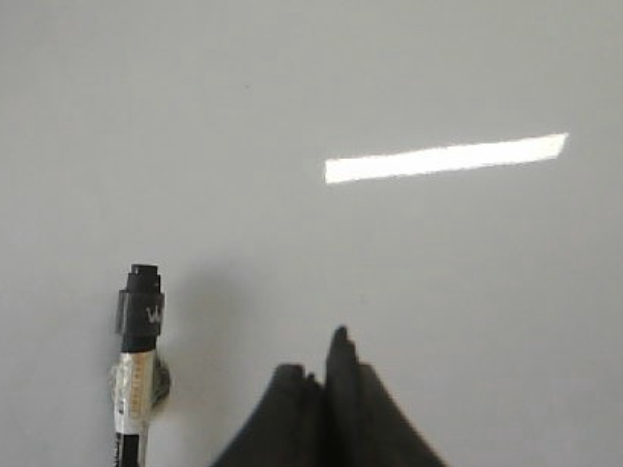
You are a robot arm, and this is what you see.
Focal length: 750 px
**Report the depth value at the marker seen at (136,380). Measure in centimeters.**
36.0 cm

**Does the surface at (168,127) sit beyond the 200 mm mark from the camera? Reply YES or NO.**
YES

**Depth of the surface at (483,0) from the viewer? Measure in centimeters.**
39.1 cm

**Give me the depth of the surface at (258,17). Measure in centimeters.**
38.8 cm

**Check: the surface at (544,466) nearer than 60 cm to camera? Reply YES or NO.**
YES

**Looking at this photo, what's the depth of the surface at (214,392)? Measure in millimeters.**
386 mm

